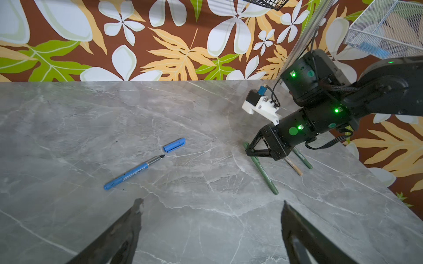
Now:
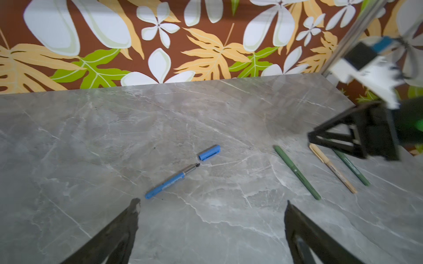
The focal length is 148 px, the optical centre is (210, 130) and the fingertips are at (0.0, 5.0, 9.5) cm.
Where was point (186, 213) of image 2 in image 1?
[149, 201]
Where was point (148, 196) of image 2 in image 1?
[107, 187]
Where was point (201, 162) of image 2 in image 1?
[166, 154]
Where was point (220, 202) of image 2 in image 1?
[184, 189]
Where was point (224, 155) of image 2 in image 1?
[189, 147]
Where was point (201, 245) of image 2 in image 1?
[163, 229]
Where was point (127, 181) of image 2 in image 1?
[83, 174]
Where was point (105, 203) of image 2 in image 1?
[54, 198]
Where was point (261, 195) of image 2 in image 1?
[222, 180]
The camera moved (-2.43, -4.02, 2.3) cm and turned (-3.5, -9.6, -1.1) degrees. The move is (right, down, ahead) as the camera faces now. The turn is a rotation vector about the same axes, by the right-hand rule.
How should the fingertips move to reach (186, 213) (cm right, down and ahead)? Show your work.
In image 1: (149, 201)
Lens distortion: small
Corrected for the turn = (149, 201) rotated by (3.5, 9.6, 1.1) degrees = (176, 186)
Shift in y = 186 - 213 = -27 px
Pixels from centre = 186 - 130 = 56 px
Depth = (focal length · move down - pixels from centre · move ahead) / shift = (148 · (-4.02) - 56 · 2.3) / (-27) = (-594.96 - 128.8) / (-27) = -723.76 / (-27) = 26.8 cm
Right of the camera ≈ -4.3 cm
Down from the camera ≈ 14.1 cm
Offset = (right, down, depth) - fingertips = (-4.3, 14.1, 26.8) - (0.0, 5.0, 9.5) = (-4.3, 9.1, 17.3) cm
Would the fingertips close on that exact spot? no
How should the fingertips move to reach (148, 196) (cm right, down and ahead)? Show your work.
In image 1: (107, 187)
Lens distortion: small
Corrected for the turn = (107, 187) rotated by (3.5, 9.6, 1.1) degrees = (141, 171)
Shift in y = 171 - 196 = -25 px
Pixels from centre = 171 - 130 = 41 px
Depth = (focal length · move down - pixels from centre · move ahead) / shift = (148 · (-4.02) - 41 · 2.3) / (-25) = (-594.96 - 94.3) / (-25) = -689.26 / (-25) = 27.6 cm
Right of the camera ≈ -11.6 cm
Down from the camera ≈ 11.5 cm
Offset = (right, down, depth) - fingertips = (-11.6, 11.5, 27.6) - (0.0, 5.0, 9.5) = (-11.6, 6.5, 18.1) cm
Would the fingertips close on that exact spot? no
